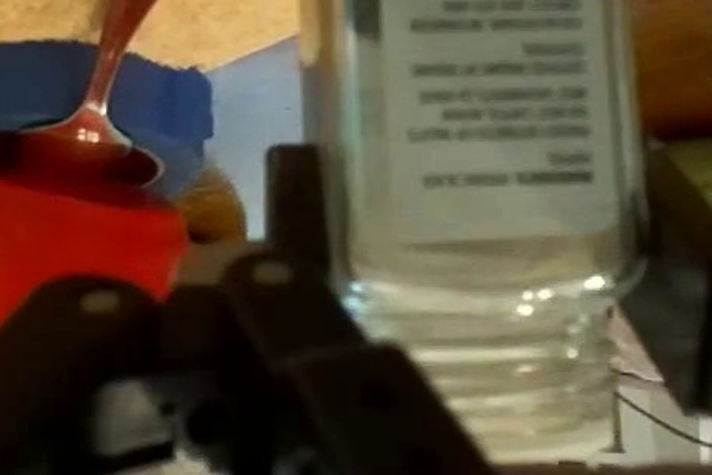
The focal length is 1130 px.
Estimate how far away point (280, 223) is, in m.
0.137
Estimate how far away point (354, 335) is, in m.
0.108
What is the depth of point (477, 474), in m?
0.085
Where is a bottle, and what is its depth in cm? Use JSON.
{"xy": [466, 51], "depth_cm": 14.2}
